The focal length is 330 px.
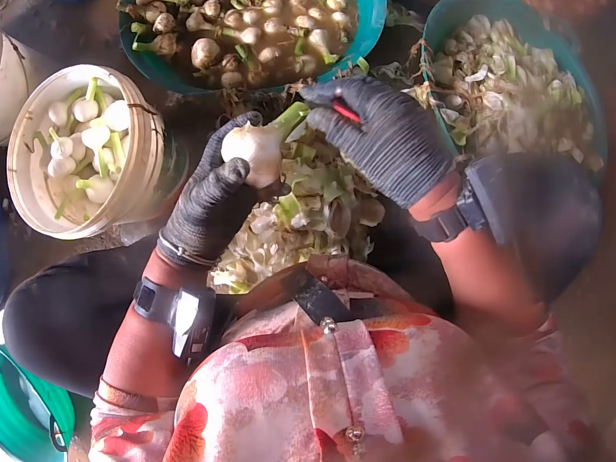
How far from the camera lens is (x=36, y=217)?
41.8cm

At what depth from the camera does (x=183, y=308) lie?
26.8 cm

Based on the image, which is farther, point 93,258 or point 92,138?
point 92,138

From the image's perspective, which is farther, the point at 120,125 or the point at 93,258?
the point at 120,125

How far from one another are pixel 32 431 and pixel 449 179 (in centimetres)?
145.7

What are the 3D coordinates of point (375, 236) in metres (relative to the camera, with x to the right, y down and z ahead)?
(0.136, 0.011, 0.647)

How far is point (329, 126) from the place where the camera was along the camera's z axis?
0.270 m

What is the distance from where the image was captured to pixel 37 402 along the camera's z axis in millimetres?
743

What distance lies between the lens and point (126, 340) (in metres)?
0.276

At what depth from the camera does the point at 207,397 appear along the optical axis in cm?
19.8

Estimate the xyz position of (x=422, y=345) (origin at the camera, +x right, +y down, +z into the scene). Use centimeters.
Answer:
(8.6, 8.1, 21.8)

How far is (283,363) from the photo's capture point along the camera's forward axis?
212 mm

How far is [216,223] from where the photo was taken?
0.979ft

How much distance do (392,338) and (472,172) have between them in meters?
0.139

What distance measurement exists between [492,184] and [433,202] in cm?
5.4

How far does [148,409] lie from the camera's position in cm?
25.8

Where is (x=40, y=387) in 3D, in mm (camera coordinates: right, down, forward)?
(-727, 444, 605)

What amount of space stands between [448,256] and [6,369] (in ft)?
4.608

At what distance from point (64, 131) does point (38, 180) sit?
11.0 cm

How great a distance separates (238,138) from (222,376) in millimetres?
198
